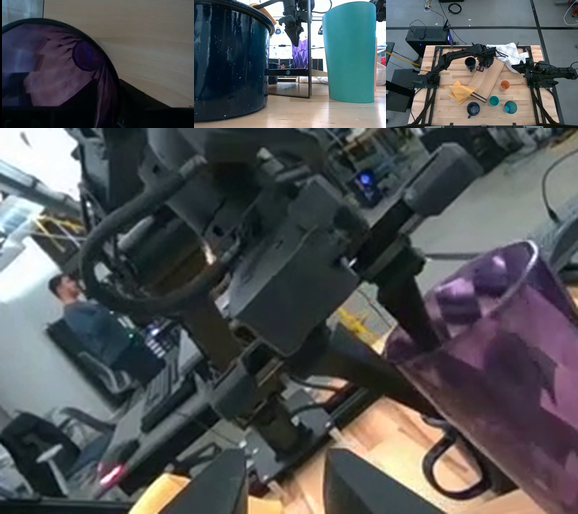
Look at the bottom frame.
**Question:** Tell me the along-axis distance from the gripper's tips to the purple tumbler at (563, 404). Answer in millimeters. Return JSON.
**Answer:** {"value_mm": 152}

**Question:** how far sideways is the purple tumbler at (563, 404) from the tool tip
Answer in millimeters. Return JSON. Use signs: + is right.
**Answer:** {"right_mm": 144}

